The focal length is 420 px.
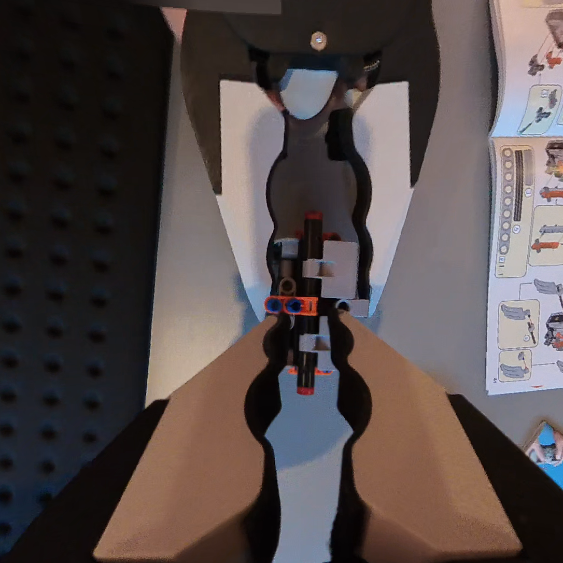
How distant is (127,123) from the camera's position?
26.9 centimetres

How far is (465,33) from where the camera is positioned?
1.004 ft

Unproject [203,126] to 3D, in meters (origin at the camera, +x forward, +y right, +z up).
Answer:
(0.175, -0.028, 0.056)

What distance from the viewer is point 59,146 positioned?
0.266 meters

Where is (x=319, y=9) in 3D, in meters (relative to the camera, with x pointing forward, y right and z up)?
(0.167, 0.015, 0.093)

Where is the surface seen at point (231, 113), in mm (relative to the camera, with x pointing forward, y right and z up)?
(175, -18, 61)

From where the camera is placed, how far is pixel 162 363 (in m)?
0.284

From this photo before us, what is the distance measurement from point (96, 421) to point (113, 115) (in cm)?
18.2

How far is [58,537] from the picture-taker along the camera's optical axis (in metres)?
0.063

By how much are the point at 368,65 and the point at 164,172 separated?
15.4 cm

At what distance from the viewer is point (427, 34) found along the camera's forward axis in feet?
0.580

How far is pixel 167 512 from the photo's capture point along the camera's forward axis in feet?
0.216

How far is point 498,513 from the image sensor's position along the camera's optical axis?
0.200 ft

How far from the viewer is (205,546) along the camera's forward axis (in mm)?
60
